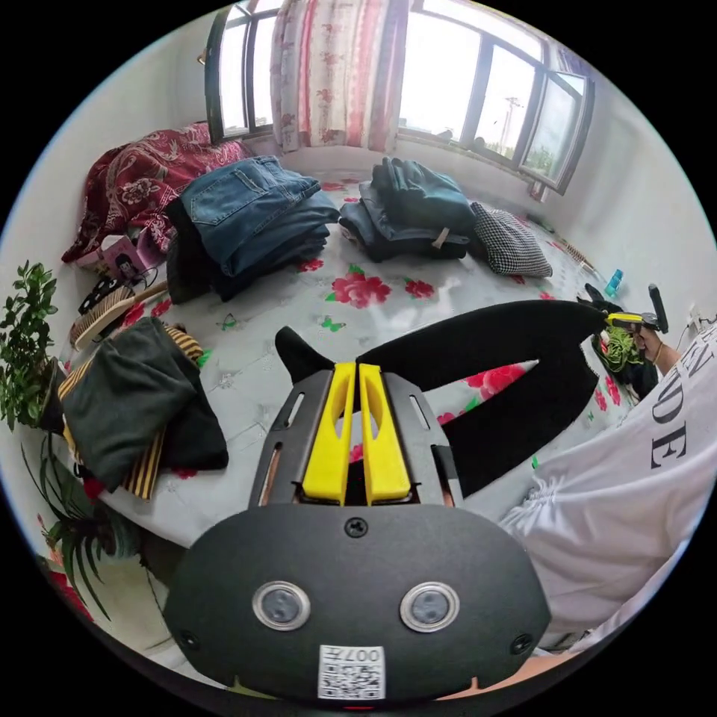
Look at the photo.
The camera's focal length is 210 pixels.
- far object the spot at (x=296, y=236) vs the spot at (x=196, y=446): The spot at (x=296, y=236).
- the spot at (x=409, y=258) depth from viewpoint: 0.576 meters.
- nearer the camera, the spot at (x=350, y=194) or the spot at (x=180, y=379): The spot at (x=180, y=379).
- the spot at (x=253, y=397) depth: 0.331 meters.
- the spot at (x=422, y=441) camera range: 0.076 meters.
